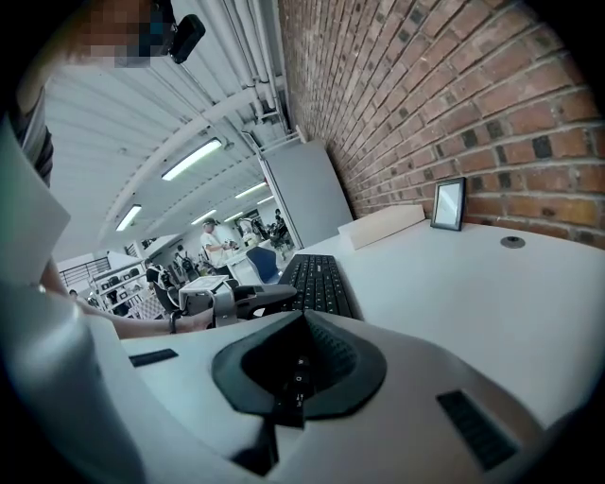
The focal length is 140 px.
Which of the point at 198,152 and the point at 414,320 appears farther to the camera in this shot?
the point at 198,152

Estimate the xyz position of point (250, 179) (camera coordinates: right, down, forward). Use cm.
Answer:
(-154.7, -174.8, 377.6)

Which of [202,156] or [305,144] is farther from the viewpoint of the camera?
[202,156]

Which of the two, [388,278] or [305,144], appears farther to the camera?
[305,144]

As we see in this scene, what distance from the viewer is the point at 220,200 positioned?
3.796 m

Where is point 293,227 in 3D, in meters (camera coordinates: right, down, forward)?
(-0.095, -0.105, 1.188)

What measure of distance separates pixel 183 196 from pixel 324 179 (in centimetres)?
442.0

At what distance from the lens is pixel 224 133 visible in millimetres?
2077

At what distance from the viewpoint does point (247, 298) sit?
0.701ft

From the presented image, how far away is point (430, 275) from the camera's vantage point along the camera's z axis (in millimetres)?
219

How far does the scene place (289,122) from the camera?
2.173 meters

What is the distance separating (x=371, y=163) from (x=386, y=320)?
79.3 centimetres

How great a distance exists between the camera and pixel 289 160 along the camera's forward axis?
1098mm

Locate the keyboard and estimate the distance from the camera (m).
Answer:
[318,278], 0.331 m

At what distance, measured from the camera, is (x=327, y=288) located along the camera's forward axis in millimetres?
279

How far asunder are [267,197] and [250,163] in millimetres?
1048

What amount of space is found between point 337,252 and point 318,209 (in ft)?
2.206

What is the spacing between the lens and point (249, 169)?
361.3 centimetres
